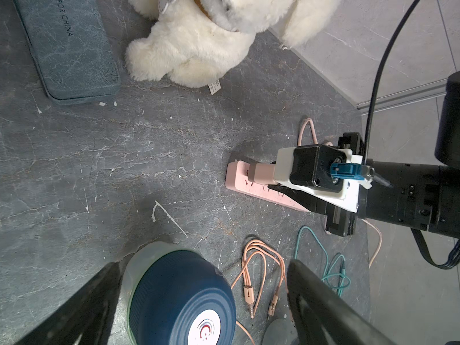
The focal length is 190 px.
The along-axis distance from the fingertips to the blue-grey box near 70,51 works out to 0.15 m.
The forward distance from the fingertips along the approach axis to the pink power strip near 237,182 is 0.19 m.
The left/right displacement of the pink power strip near 237,182 relative to the tool tip is 0.05 m to the right.
